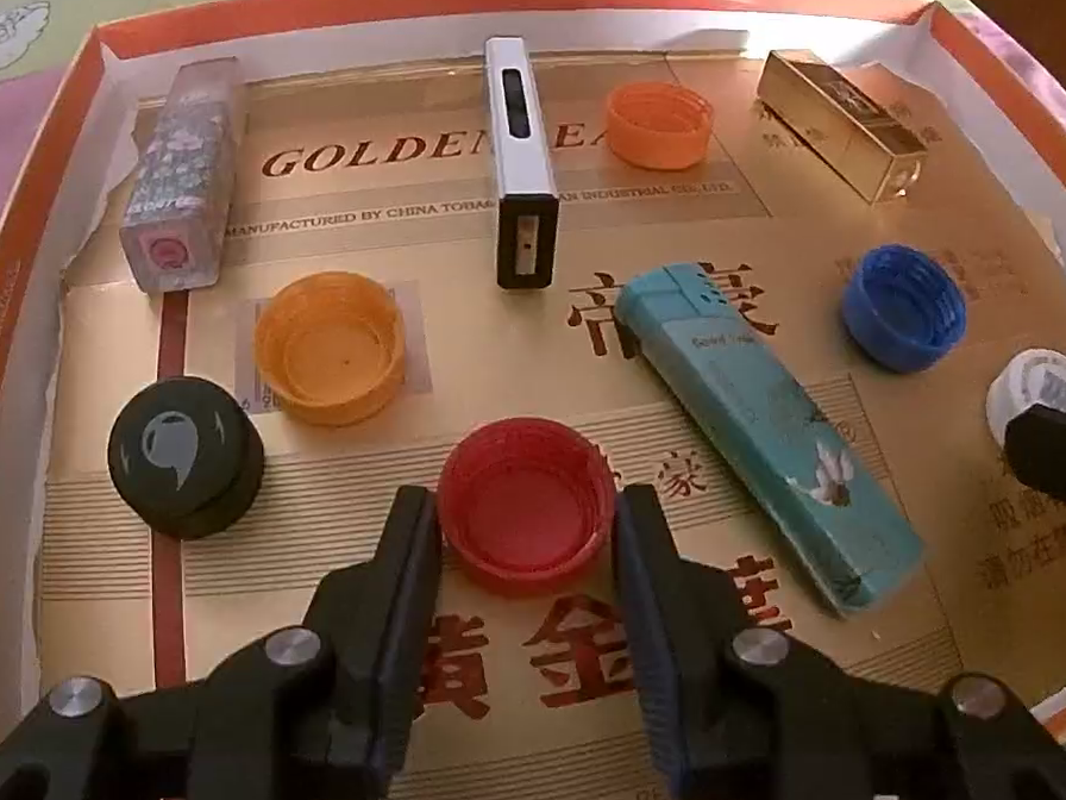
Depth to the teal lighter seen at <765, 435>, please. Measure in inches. Somewhere near 5.1 in.
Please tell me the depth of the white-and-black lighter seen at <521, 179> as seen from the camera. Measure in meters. 0.144 m or so.
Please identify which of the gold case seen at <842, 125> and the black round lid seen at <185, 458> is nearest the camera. The black round lid is in front.
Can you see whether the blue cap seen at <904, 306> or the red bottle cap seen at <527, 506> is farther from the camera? I'd go with the blue cap.
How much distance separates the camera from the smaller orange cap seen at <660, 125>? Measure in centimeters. Estimated at 19.6 cm.
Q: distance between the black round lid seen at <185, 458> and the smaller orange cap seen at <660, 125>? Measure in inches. About 5.8 in.
